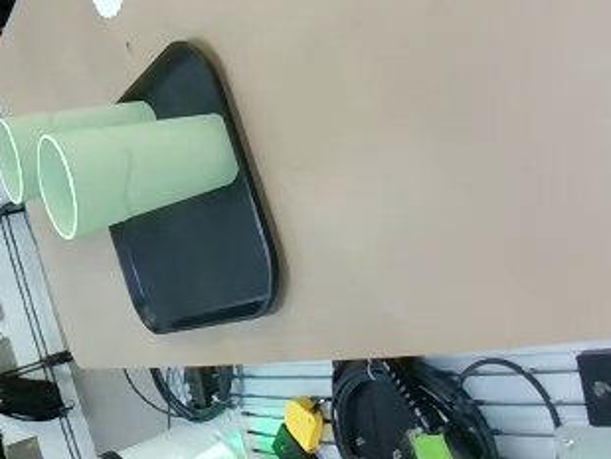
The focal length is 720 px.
Question: Could you estimate how much farther the tray at pixel column 220, row 216 is from the camera than the point at column 394, row 313?
Options: 0.159 m | 0.090 m
Answer: 0.159 m

Question: Compare the depth of the point at column 263, row 135 and the point at column 131, row 46; which is closer to the camera?
Options: the point at column 131, row 46 | the point at column 263, row 135
Answer: the point at column 263, row 135

Question: What's the camera depth reading for the point at column 54, row 370?
Options: 7.138 m | 1.448 m | 4.194 m | 2.464 m
Answer: 4.194 m

Question: What's the camera depth reading for the point at column 56, row 214?
Options: 0.279 m | 0.577 m
Answer: 0.577 m

Question: Report the depth value at the point at column 323, row 184.
Options: 0.292 m | 0.538 m | 0.158 m
Answer: 0.538 m

Question: The point at column 384, row 165 is how far from the camera?
Options: 0.244 m | 0.483 m
Answer: 0.483 m

Question: How far off is the tray at pixel column 220, row 216 from the point at column 54, row 370?
Options: 2.466 m | 3.922 m | 0.974 m | 1.550 m
Answer: 3.922 m

